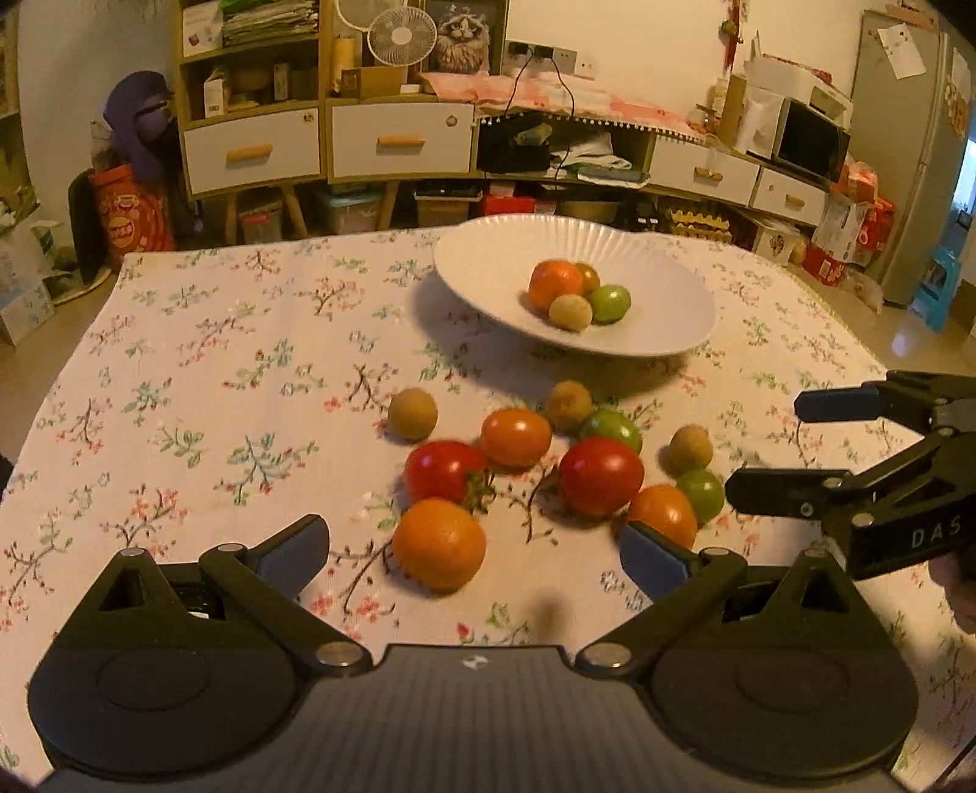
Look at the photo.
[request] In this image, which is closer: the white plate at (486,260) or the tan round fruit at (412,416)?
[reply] the tan round fruit
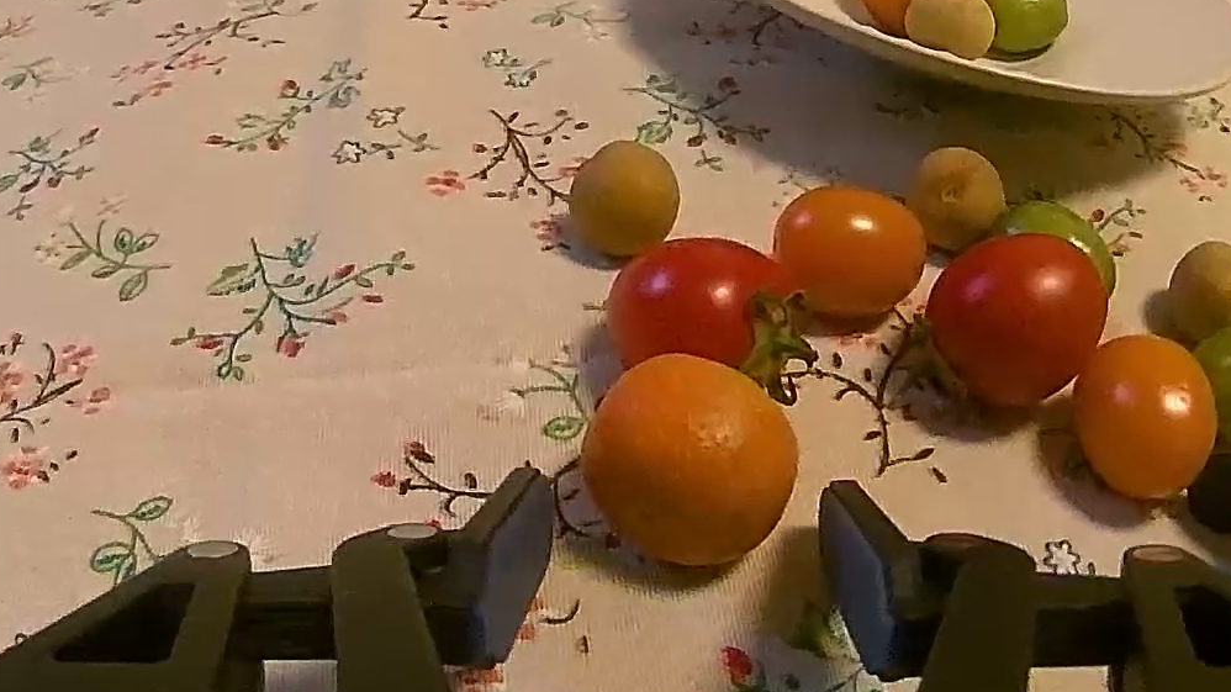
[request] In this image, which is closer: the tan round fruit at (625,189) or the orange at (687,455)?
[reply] the orange
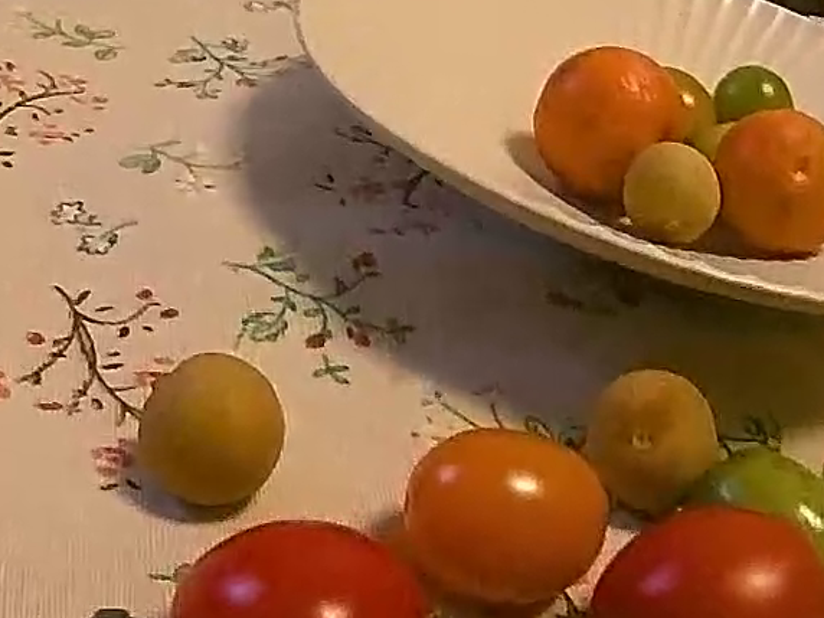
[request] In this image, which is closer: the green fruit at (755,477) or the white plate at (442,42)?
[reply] the green fruit
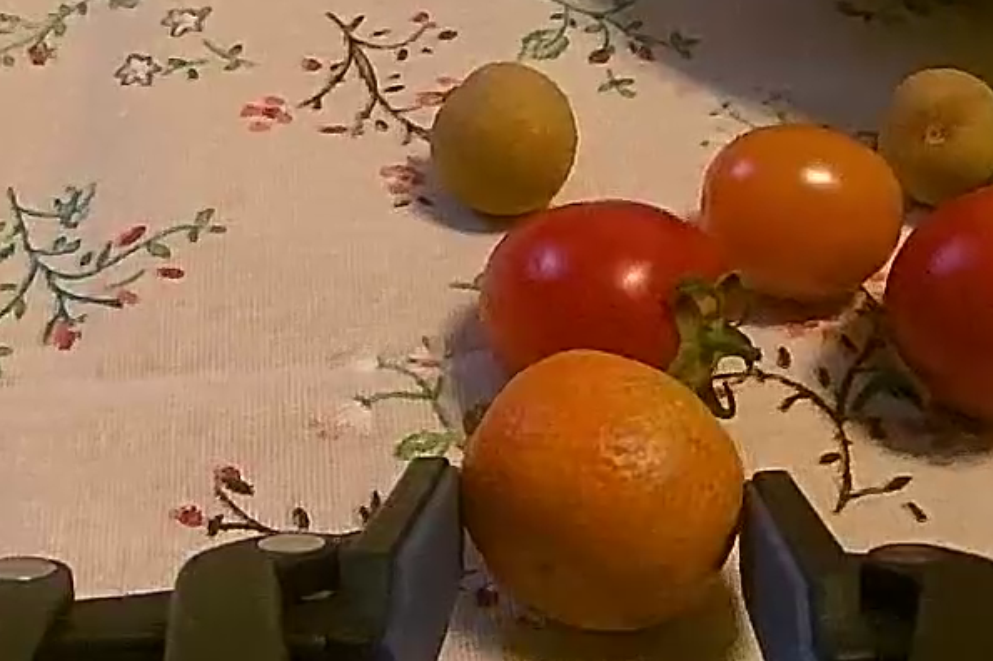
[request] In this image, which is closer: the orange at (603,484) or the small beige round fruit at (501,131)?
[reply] the orange
